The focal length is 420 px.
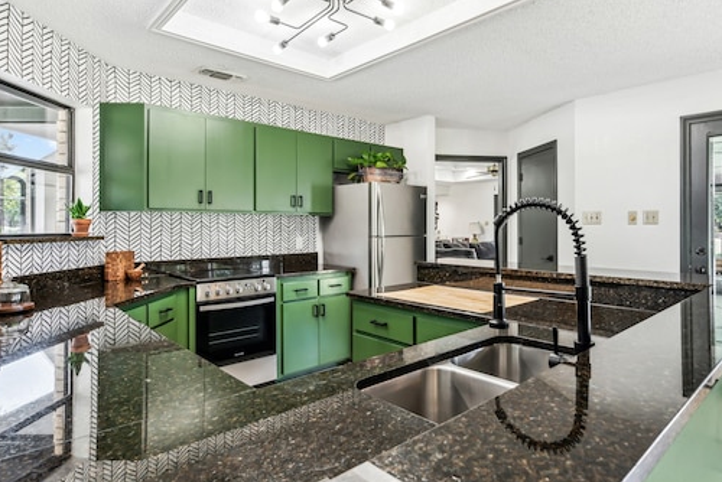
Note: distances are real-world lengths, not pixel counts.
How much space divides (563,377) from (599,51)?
275 cm

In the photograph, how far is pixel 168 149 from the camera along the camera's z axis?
3224 mm

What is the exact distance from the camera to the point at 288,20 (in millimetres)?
2601

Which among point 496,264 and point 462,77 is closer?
point 496,264

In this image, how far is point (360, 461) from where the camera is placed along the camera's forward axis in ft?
1.76

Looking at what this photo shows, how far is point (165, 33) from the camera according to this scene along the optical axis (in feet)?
8.39

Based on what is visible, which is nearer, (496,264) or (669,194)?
(496,264)

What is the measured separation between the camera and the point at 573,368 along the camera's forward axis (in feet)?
2.53

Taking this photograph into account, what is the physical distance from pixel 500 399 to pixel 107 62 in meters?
3.57

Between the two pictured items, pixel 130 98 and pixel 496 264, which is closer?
pixel 496 264

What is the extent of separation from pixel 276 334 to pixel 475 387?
2461 millimetres

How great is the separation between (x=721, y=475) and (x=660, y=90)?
3332mm

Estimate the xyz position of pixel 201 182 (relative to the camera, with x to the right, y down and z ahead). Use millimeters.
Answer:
(-1232, -468, 3370)

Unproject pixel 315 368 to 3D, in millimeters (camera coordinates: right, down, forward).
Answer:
(-363, 1066, 3603)

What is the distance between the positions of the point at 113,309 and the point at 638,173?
3867 millimetres

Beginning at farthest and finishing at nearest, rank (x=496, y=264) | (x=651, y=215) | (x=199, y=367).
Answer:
(x=651, y=215)
(x=496, y=264)
(x=199, y=367)

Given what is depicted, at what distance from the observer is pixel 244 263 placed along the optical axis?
153 inches

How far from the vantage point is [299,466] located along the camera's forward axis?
0.52 metres

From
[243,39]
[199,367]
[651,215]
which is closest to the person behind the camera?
[199,367]

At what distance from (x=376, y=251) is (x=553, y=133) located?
224 centimetres

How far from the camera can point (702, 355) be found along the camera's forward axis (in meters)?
0.81

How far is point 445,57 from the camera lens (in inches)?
109

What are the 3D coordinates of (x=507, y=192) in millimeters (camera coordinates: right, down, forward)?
(1844, -610, 5012)
